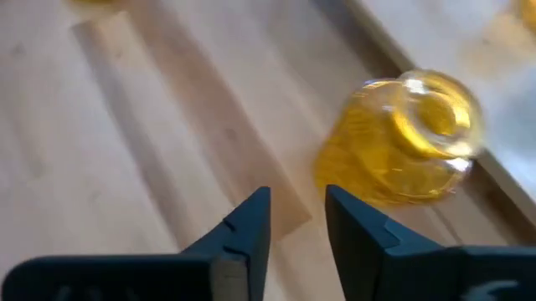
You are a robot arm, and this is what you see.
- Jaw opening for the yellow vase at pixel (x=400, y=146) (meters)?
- 0.080 meters
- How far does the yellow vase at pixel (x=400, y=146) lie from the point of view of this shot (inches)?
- 4.8 inches
